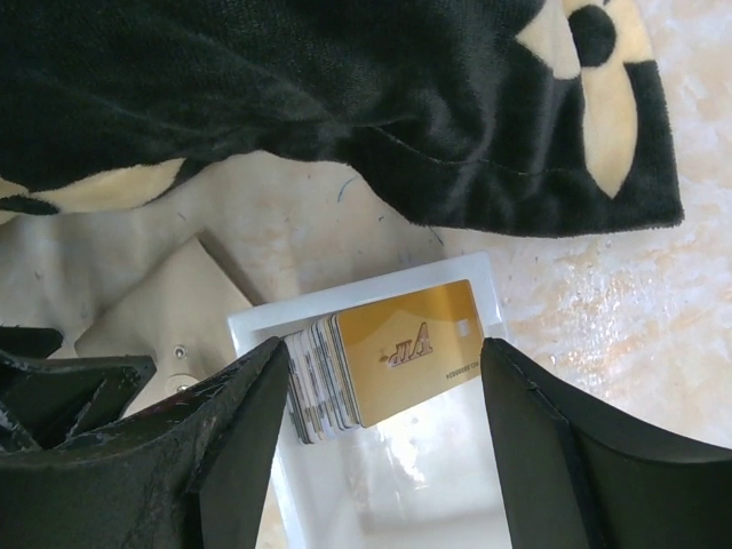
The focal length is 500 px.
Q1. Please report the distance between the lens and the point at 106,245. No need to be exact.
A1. 32 cm.

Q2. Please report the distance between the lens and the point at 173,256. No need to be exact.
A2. 31 cm.

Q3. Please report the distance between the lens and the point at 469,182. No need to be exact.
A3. 26 cm.

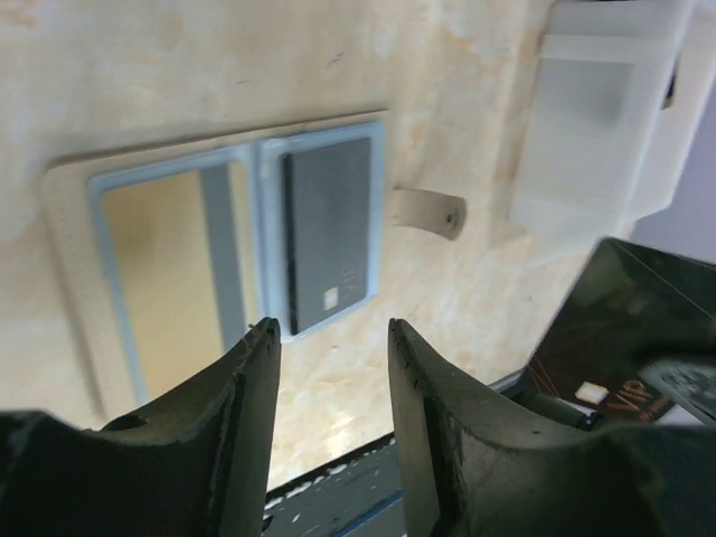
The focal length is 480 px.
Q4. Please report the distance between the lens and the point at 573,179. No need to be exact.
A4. 34 cm.

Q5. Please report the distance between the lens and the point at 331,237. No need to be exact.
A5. 22 cm.

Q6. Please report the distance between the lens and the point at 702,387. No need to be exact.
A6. 16 cm.

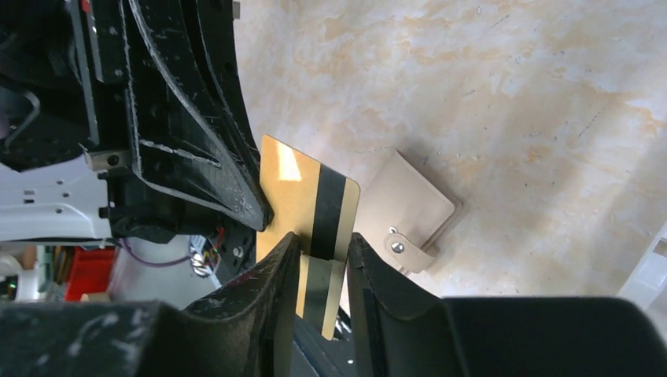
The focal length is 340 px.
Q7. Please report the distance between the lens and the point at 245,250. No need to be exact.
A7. 44 cm.

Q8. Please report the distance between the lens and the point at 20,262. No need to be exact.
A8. 113 cm.

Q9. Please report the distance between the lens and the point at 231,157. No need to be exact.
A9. 15 cm.

